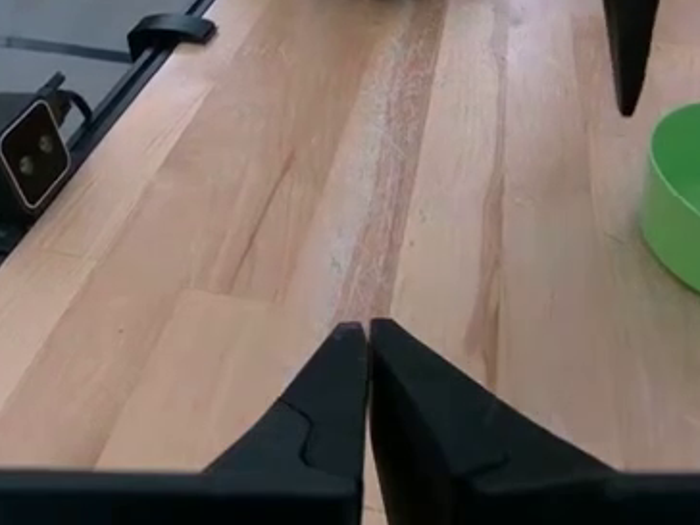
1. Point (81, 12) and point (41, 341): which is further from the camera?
point (81, 12)
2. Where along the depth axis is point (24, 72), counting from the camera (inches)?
67 inches
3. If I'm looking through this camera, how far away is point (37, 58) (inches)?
69 inches
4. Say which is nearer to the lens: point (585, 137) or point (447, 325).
point (447, 325)
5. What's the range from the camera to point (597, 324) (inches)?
11 inches
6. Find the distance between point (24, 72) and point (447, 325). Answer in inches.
72 inches
